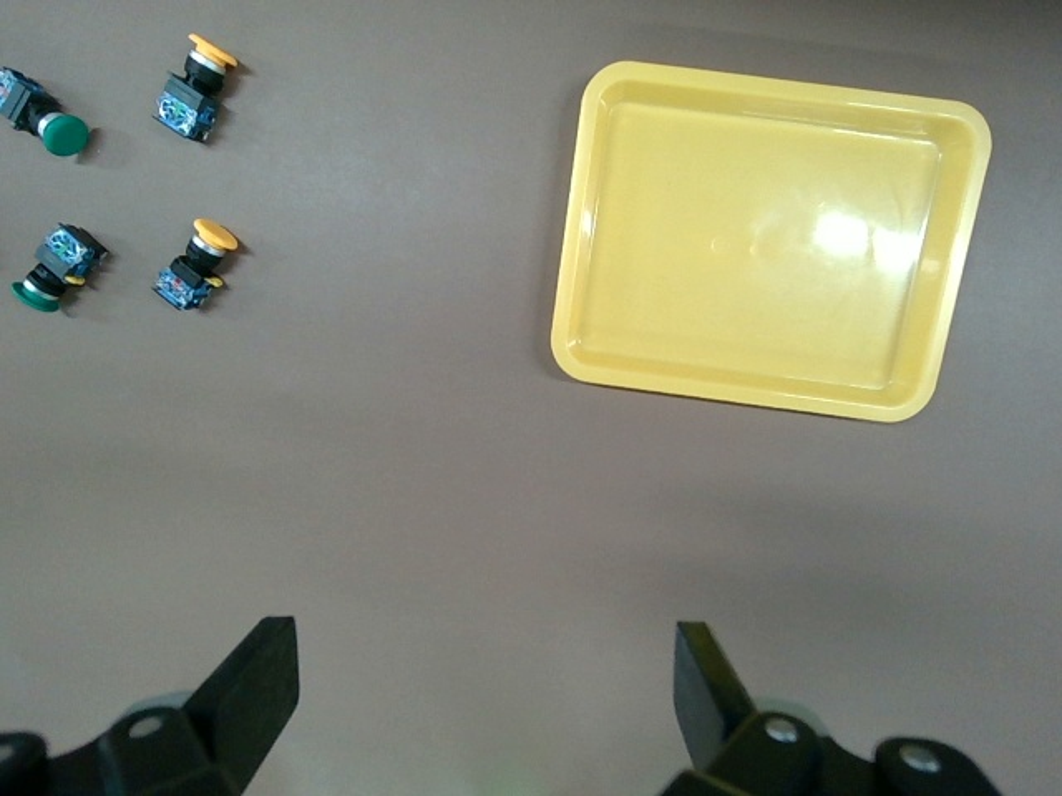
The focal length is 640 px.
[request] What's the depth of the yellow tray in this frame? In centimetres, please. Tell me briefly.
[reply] Depth: 55.8 cm.
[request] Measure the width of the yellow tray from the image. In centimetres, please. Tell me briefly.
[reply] My estimate is 33.5 cm.
